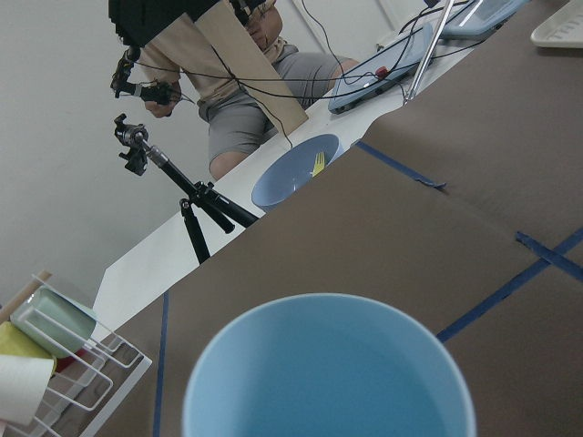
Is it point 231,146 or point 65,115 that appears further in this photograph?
point 65,115

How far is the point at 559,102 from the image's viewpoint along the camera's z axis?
44.6 cm

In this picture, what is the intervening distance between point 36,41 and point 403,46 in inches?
74.45

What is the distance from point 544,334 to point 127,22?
111.4 cm

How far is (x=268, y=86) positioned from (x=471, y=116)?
752mm

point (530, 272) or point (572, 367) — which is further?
point (530, 272)

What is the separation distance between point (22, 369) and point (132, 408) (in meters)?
0.132

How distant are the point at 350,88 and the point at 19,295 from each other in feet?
2.921

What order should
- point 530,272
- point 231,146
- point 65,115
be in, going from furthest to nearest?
point 65,115 → point 231,146 → point 530,272

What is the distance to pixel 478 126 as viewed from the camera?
505 millimetres

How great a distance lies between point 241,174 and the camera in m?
1.236

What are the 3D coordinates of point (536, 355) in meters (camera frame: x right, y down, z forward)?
(0.160, 0.088, 0.277)

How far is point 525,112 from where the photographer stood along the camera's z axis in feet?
1.545

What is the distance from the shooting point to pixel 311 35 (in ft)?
7.923

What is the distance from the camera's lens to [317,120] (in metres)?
1.184

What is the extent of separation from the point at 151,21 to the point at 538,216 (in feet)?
3.369

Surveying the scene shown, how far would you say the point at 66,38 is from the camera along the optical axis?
2.115 metres

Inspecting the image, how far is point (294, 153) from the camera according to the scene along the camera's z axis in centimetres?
85.1

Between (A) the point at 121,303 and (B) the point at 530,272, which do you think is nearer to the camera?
(B) the point at 530,272

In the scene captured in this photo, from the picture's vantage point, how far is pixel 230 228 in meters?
0.760

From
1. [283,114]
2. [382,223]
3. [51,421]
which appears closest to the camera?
[382,223]

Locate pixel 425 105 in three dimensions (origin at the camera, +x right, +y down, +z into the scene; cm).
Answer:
(19.7, -17.0, 62.3)

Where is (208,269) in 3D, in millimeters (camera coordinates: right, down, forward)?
(-132, 76, 667)
